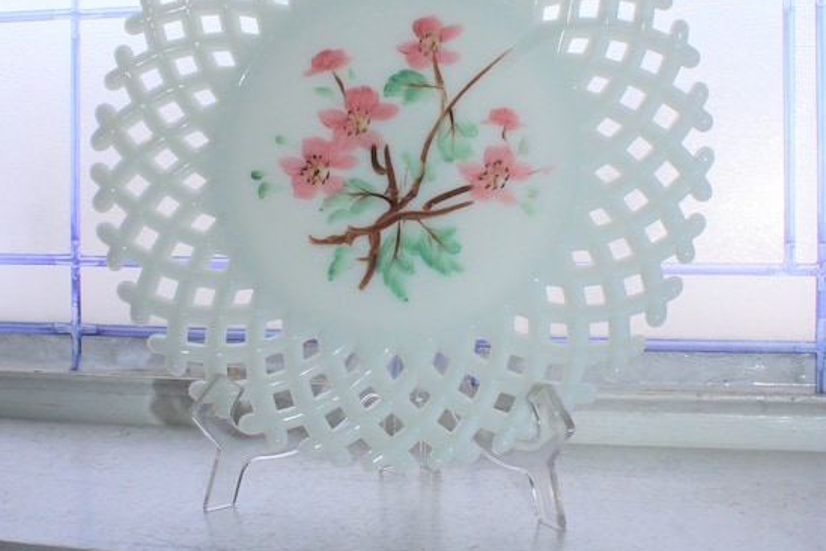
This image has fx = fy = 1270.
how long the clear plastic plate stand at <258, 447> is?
Approx. 126 mm.
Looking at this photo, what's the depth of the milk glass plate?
Approx. 440 mm.
